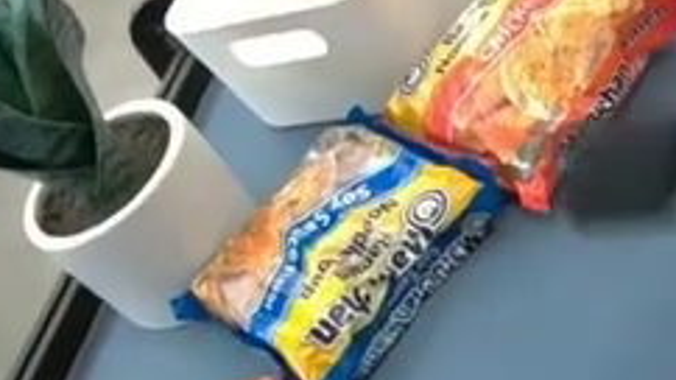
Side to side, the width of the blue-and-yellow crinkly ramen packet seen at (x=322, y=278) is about 0.113 meters.
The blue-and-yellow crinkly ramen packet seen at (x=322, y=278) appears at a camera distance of 0.403 meters.
